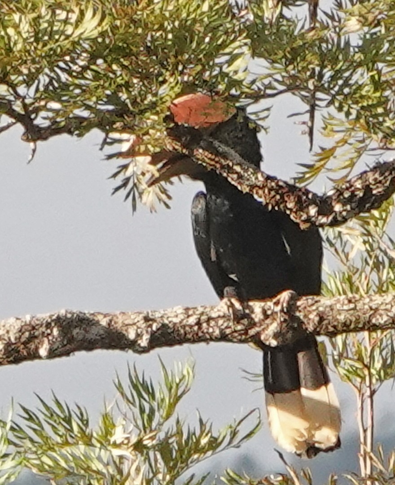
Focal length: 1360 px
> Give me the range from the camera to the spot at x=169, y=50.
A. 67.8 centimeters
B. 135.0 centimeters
B.
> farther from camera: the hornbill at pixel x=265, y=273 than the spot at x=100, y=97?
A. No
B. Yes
B.
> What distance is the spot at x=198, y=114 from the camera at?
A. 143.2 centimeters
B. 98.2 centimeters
A.
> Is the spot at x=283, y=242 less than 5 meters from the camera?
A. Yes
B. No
A.
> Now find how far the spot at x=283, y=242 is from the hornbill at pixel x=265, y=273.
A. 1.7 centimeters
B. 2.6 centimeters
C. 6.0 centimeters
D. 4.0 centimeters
C.
